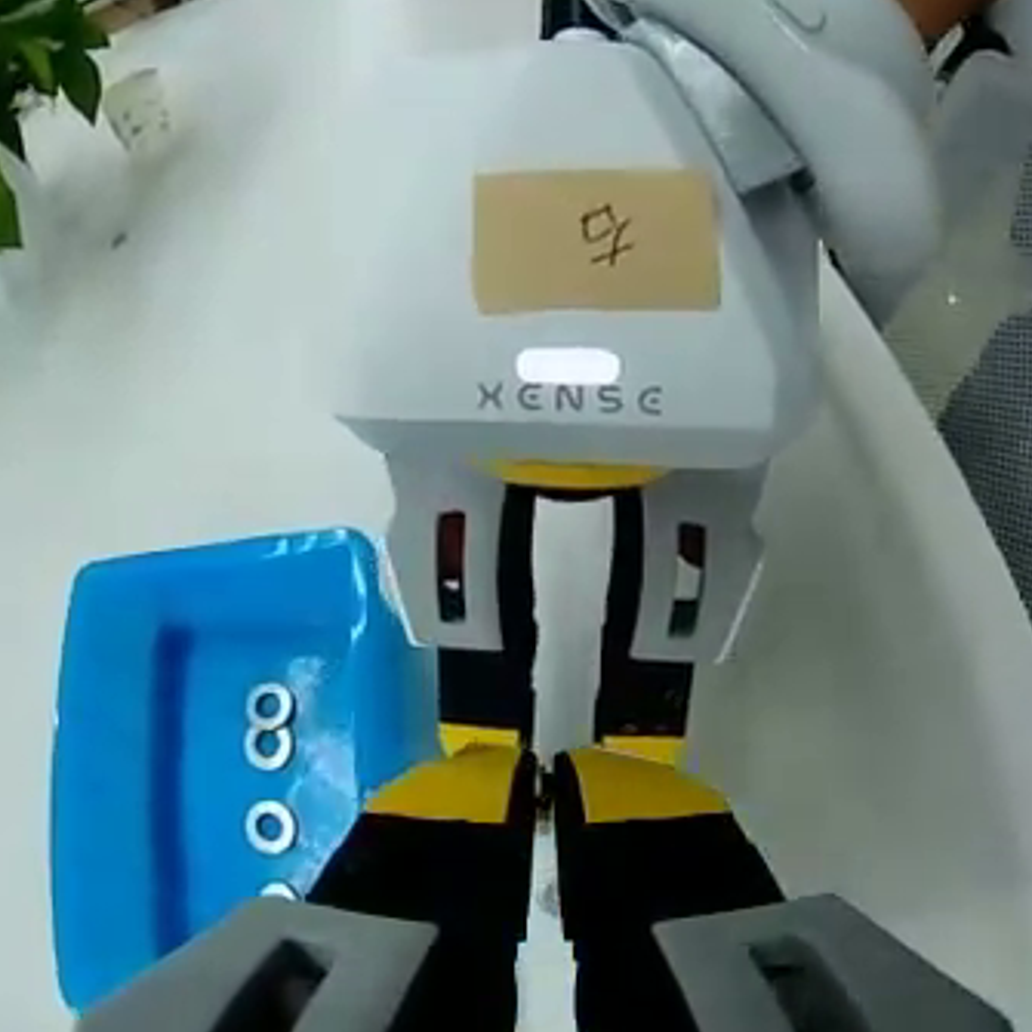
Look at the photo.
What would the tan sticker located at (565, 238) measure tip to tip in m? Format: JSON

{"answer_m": 0.025}

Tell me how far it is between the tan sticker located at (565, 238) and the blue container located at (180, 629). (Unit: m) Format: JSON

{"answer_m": 0.242}

